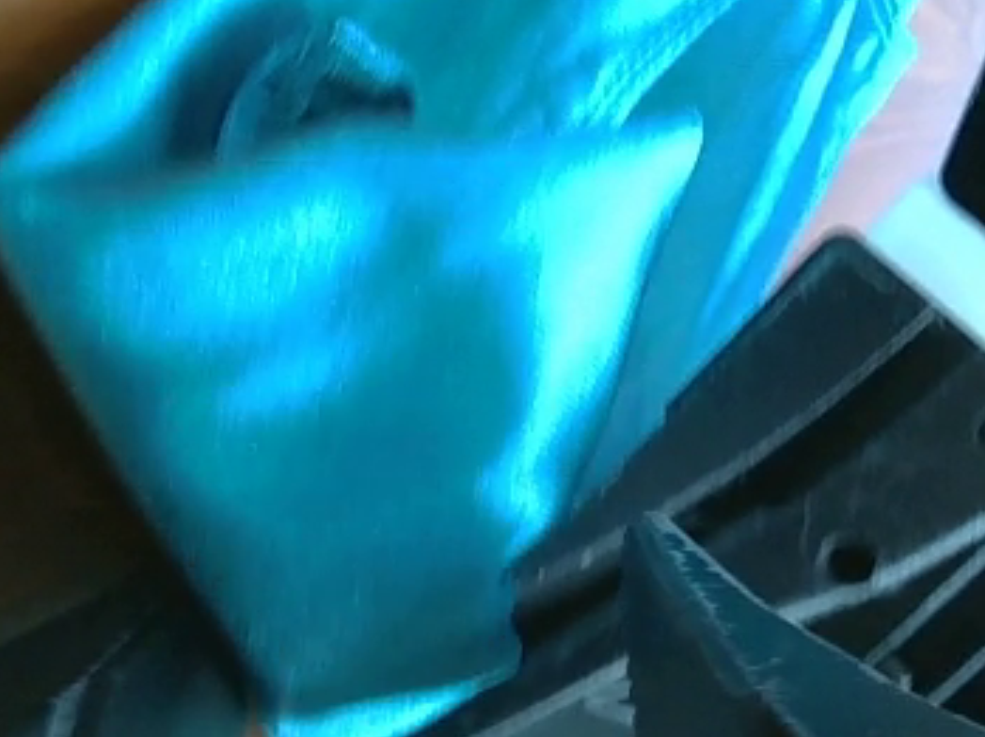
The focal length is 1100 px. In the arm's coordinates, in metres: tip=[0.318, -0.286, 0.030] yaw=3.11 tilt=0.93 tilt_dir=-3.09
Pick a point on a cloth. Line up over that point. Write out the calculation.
Cloth: at (373, 241)
Going straight down, the gripper lands at: (440, 532)
Offset right in the picture ≈ -0.010 m
Offset up in the picture ≈ 0.057 m
Picture right, in the arm's axes = (cos(yaw), sin(yaw)) = (cos(3.11), sin(3.11)) = (-1.000, 0.032)
Picture up, in the arm's axes = (-sin(yaw), cos(yaw)) = (-0.032, -1.000)
Move = offset right * picture right + offset up * picture up = -0.010 * (-1.000, 0.032) + 0.057 * (-0.032, -1.000) = (0.008, -0.057) m
Target = tip + move = (0.318, -0.286) + (0.008, -0.057) = (0.326, -0.343) m
Distance to move = sqrt(0.008^2 + (-0.057)^2) = 0.058 m
Lined up before moving (within 0.02 m)? 0.058 >= 0.02, so no
